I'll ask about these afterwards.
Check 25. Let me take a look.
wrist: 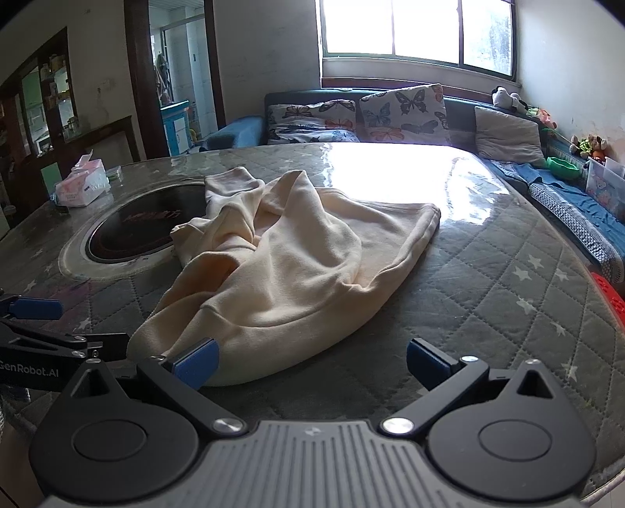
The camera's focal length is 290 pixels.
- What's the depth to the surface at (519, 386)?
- 6.1 cm
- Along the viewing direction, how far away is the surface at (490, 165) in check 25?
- 150.2 cm
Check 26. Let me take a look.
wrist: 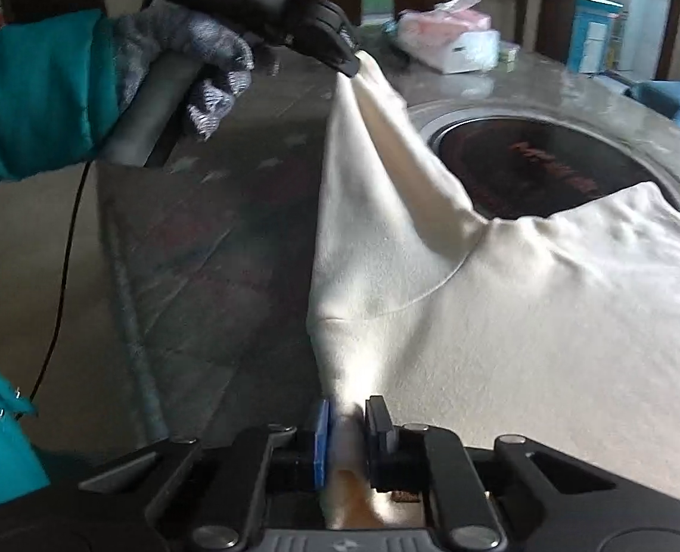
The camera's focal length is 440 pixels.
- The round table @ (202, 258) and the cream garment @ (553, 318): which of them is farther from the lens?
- the round table
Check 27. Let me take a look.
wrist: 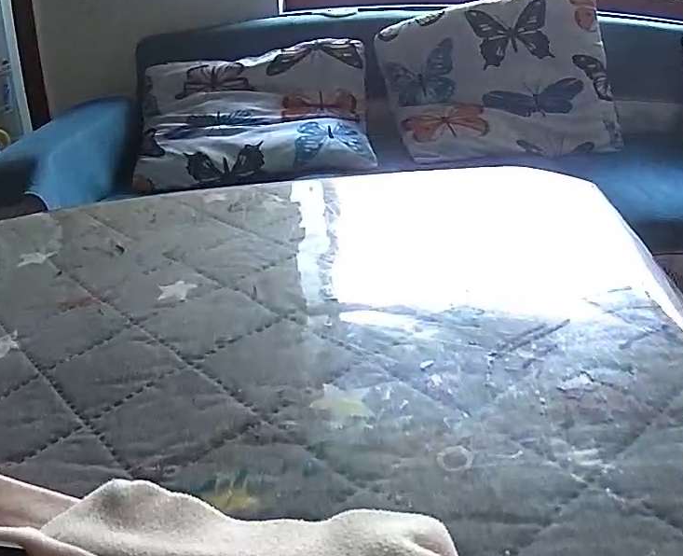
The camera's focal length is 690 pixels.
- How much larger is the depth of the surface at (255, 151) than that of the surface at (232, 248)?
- 122.1 cm
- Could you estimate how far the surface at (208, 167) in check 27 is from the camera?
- 162.9 cm
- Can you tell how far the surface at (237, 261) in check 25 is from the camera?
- 19.3 cm
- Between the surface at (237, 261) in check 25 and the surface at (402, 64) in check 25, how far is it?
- 286.2 cm
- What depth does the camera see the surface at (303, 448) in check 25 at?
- 5.1 cm
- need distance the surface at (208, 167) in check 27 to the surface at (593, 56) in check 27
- 104.1 cm
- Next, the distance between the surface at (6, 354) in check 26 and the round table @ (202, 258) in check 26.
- 119.8 cm
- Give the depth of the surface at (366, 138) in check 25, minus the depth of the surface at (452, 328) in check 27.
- 151.1 cm
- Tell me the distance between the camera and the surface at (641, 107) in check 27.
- 184.1 cm
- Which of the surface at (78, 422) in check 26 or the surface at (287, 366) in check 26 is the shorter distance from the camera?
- the surface at (287, 366) in check 26
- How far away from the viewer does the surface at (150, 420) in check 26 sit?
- 17.5 cm
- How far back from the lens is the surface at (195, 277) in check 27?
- 37.9 cm
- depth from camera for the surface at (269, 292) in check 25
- 20.6 cm
